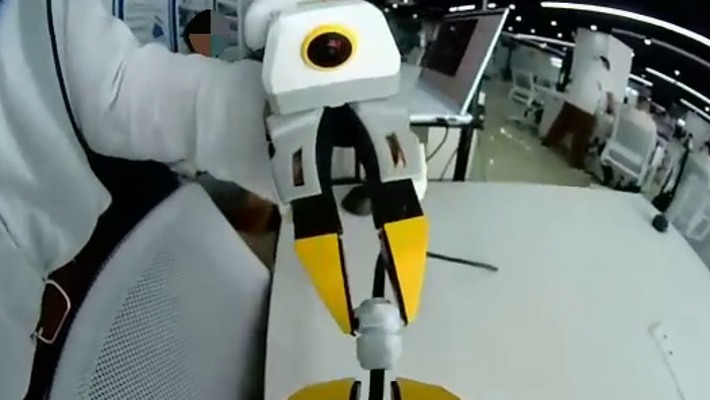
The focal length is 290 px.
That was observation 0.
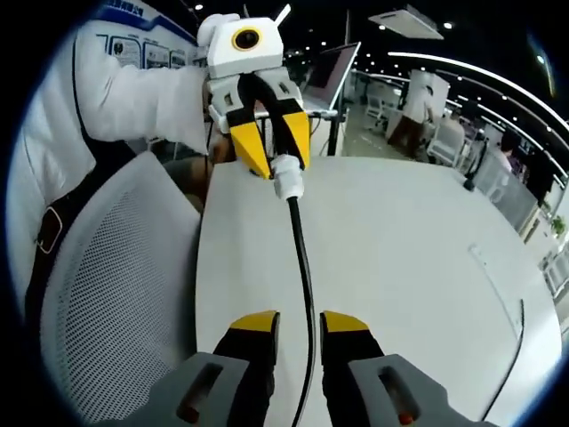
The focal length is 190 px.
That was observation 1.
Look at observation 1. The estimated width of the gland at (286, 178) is 1.9 cm.
